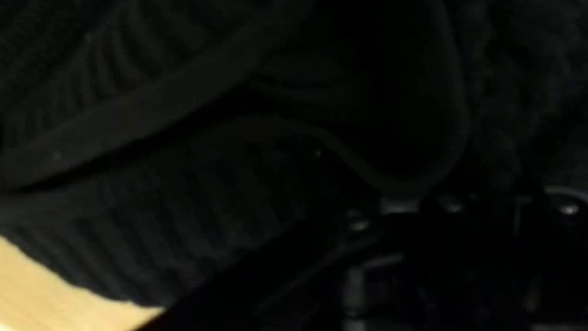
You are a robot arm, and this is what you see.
depth at the surface at 110,319:
19.0 cm
estimated depth of the surface at 490,174:
14.3 cm
the surface at 35,53 camera distance:
14.6 cm
d(the surface at 545,90, the surface at 110,319):
12.9 cm
the surface at 54,301 range from camera:
18.6 cm
